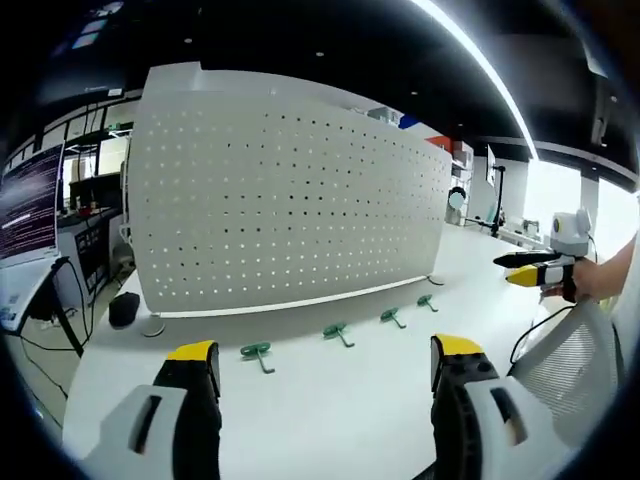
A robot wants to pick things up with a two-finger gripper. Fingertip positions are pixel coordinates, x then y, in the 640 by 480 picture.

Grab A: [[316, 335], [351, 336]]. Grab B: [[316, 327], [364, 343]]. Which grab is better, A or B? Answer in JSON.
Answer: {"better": "A", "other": "slips"}

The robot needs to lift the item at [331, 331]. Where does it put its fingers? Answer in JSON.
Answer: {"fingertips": [[337, 320], [341, 353]]}

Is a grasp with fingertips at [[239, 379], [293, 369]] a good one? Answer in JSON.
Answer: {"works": false, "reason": "misses"}

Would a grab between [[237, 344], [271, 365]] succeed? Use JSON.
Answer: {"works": true}

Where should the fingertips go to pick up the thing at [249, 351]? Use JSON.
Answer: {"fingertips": [[231, 357], [280, 347]]}

